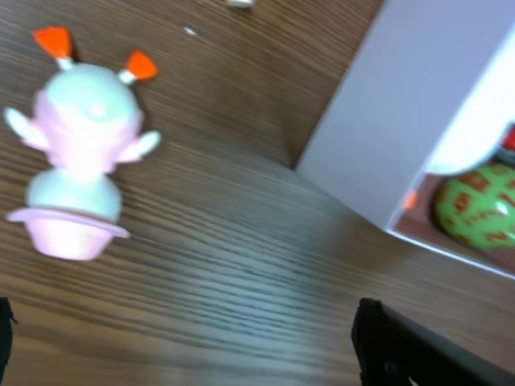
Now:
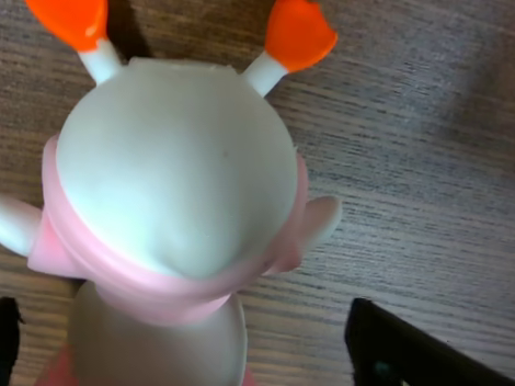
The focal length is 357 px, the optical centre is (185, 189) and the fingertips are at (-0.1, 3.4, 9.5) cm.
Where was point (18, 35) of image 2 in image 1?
[27, 51]
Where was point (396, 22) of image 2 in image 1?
[182, 69]
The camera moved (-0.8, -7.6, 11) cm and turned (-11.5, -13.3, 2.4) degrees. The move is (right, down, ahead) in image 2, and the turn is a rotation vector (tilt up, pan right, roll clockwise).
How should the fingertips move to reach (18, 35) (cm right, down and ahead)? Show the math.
Match in image 1: (27, 51)
Lens distortion: small
Corrected for the turn = (27, 51) rotated by (11.5, 13.3, -2.4) degrees = (101, -19)
Shift in x = 101 - 18 = 83 px
Pixels from centre = 101 - 185 = -84 px
Depth = (focal length × move right - pixels from centre × move ahead) / shift = (357 × (-0.8) - (-84) × 11) / 83 = (-285.6 - (-924)) / 83 = 638.4 / 83 = 7.7 cm
Right of the camera = (x - centre x) × depth / focal length = (18 - 185) × 7.7 / 357 = -3.6 cm
Down from the camera = (y - centre y) × depth / focal length = (35 - 189) × 7.7 / 357 = -3.3 cm
From the fingertips = (right, down, depth) - fingertips = (-3.6, -3.3, 7.7) - (-0.1, 3.4, 9.5) = (-3.5, -6.7, -1.8) cm
Between the fingers? no
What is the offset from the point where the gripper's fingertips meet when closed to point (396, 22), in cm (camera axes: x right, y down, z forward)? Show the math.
Match in image 1: (182, 69)
Lens distortion: small
Corrected for the turn = (182, 69) rotated by (11.5, 13.3, -2.4) degrees = (263, -24)
Shift in x = 263 - 396 = -133 px
Pixels from centre = 263 - 185 = 78 px
Depth = (focal length × move right - pixels from centre × move ahead) / shift = (357 × (-0.8) - 78 × 11) / (-133) = (-285.6 - 858) / (-133) = -1143.6 / (-133) = 8.6 cm
Right of the camera = (x - centre x) × depth / focal length = (396 - 185) × 8.6 / 357 = 5.1 cm
Down from the camera = (y - centre y) × depth / focal length = (22 - 189) × 8.6 / 357 = -4.0 cm
From the fingertips = (right, down, depth) - fingertips = (5.1, -4.0, 8.6) - (-0.1, 3.4, 9.5) = (5.2, -7.4, -0.9) cm
Between the fingers? no
